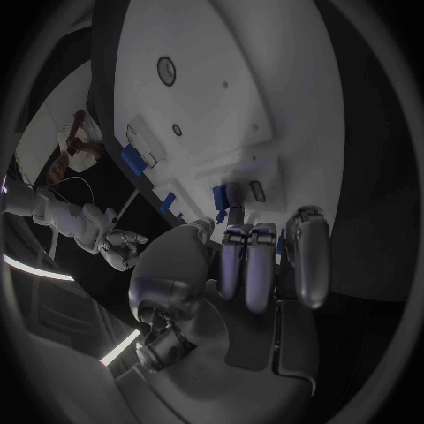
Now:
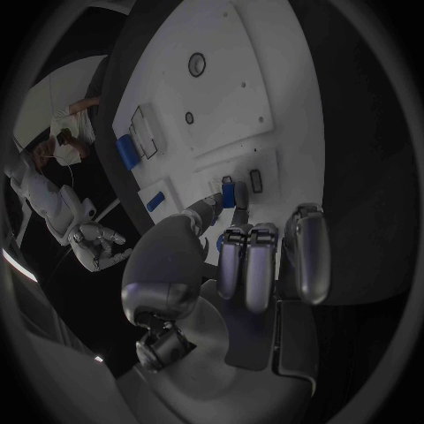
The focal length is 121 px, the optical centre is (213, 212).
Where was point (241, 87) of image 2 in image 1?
[223, 89]
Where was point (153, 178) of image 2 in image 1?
[162, 179]
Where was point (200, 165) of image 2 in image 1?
[201, 170]
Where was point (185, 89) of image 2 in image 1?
[164, 101]
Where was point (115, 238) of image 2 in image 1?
[138, 239]
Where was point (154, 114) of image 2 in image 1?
[145, 125]
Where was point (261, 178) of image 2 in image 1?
[262, 187]
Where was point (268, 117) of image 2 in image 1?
[263, 123]
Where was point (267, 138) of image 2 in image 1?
[266, 144]
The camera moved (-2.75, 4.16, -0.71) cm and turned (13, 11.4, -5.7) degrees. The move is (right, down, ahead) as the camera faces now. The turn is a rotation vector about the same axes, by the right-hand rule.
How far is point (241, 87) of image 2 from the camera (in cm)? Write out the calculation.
Same point in image 1: (223, 89)
Lens distortion: too large to triangulate
Estimated depth ≈ 8.6 cm
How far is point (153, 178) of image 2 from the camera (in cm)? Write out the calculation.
Same point in image 1: (162, 179)
Lens distortion: too large to triangulate
Estimated depth ≈ 24.5 cm
